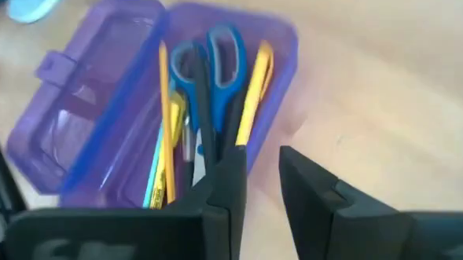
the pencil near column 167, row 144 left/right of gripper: Left
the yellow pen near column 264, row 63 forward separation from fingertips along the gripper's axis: 119 mm
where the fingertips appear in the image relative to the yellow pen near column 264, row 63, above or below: Below
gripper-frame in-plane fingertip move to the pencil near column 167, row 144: 71 mm to the left, 40 mm down
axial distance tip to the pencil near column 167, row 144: 98 mm
